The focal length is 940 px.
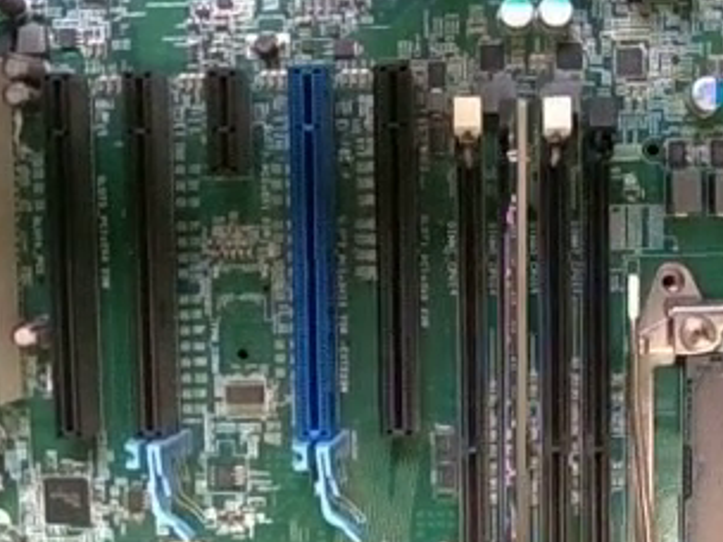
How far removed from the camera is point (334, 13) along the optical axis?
0.236 meters

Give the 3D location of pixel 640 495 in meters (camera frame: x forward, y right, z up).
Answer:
(0.224, 0.069, -0.055)

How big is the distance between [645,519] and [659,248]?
0.067 m

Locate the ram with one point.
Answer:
[517, 324]

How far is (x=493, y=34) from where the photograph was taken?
0.231 m

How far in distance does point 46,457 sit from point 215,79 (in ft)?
0.348

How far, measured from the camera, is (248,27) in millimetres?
238

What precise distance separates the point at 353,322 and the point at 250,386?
0.031 meters

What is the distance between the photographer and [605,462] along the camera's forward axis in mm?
225

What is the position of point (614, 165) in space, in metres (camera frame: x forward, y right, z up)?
(0.227, 0.062, 0.026)

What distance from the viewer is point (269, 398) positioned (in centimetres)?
23.9

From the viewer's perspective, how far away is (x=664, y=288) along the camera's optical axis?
22.6cm

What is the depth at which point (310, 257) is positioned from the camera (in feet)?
0.764

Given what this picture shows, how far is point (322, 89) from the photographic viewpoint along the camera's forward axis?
0.228 meters

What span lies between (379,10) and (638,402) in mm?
116
